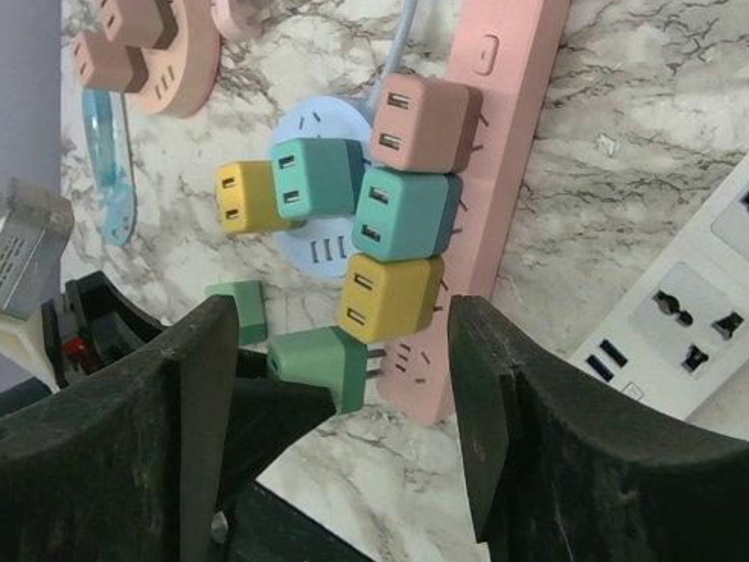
Prompt: Tell me whether the jaws would still fall short of the plug @ (318, 358) once pushed 1 inch along their axis.
Response: yes

Prompt: Need to know: does aligning with the plug @ (318, 358) require a leftward move of the jaws?
Response: yes

